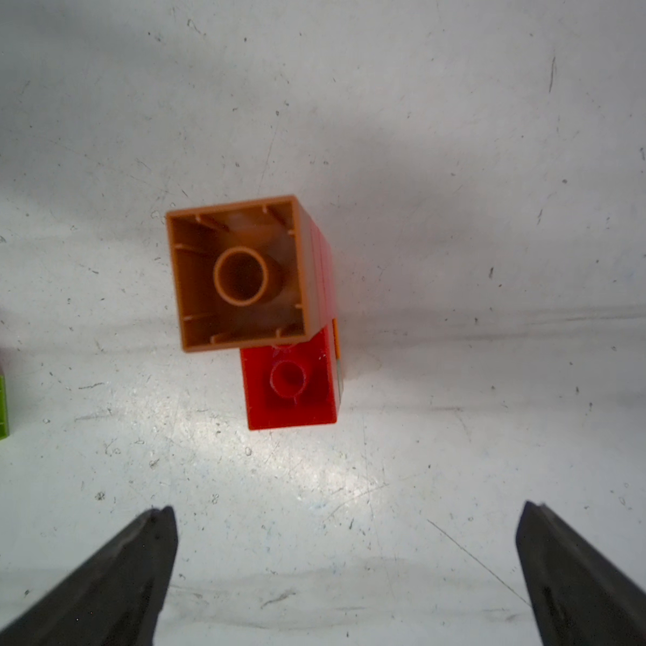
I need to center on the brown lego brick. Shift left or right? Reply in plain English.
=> From the hand's current position, the brown lego brick is to the left.
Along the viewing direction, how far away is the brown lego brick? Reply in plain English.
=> The z-distance from the camera to the brown lego brick is 108 mm.
